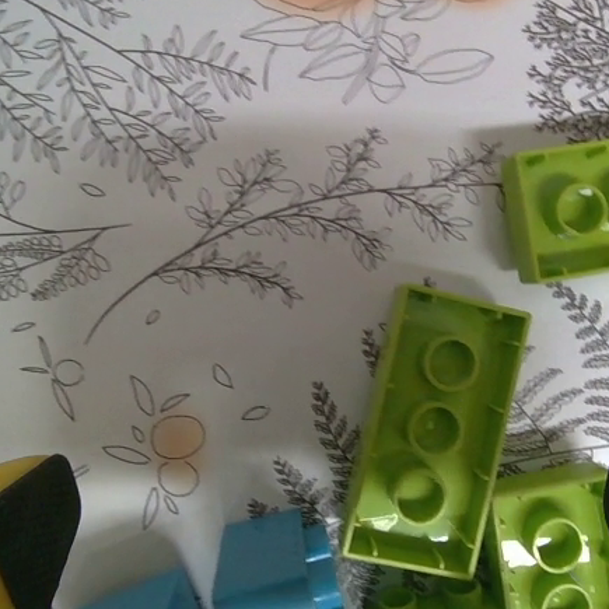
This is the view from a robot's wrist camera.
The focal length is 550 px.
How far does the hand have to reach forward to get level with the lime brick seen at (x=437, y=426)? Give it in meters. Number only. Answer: 0.032
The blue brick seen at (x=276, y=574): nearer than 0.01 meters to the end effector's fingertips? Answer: nope
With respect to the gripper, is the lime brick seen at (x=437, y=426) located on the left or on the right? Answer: right
